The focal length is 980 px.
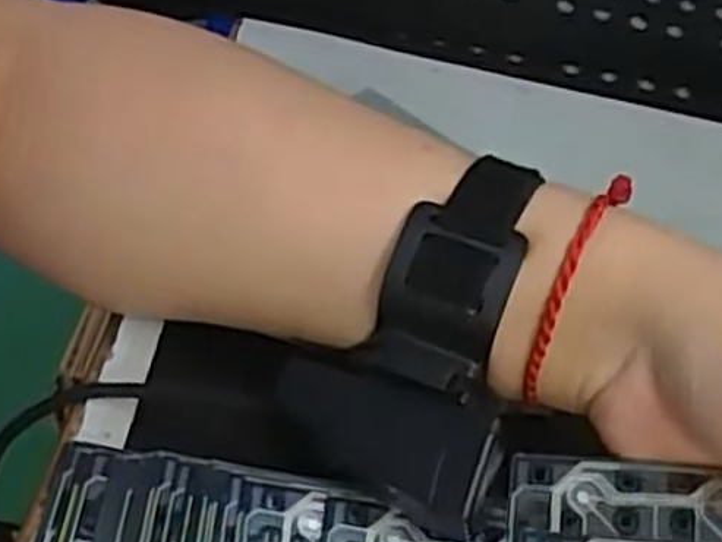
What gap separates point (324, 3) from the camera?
46.2cm

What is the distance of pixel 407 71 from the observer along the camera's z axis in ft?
1.54

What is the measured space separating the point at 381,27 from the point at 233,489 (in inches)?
10.03

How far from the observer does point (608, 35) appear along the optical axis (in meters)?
0.49

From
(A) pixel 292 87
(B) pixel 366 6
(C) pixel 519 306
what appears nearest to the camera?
(C) pixel 519 306

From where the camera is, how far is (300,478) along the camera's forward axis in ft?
0.98

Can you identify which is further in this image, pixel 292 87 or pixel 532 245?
pixel 292 87

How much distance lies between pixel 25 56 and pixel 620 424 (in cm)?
21.7

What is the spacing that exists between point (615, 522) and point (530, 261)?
7.4 cm

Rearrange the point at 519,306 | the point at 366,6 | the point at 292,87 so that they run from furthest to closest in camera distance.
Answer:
1. the point at 366,6
2. the point at 292,87
3. the point at 519,306

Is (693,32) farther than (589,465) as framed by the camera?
Yes

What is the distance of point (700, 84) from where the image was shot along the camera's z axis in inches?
19.40

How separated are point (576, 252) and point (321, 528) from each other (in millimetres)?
108

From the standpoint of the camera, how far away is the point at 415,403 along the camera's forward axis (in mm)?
286

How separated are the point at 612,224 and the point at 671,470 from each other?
0.228 feet

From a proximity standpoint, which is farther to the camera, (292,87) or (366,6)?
(366,6)

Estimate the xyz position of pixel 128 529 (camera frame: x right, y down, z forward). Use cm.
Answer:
(-6.7, 7.4, 28.7)

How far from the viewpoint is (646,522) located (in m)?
0.27

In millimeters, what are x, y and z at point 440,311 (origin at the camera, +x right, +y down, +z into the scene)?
(23, 11, 283)

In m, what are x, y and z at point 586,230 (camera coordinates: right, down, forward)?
(0.064, -0.012, 0.279)

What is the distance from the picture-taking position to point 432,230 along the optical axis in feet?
0.94

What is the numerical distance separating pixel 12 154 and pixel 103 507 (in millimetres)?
117

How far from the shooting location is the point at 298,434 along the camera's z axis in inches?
11.86
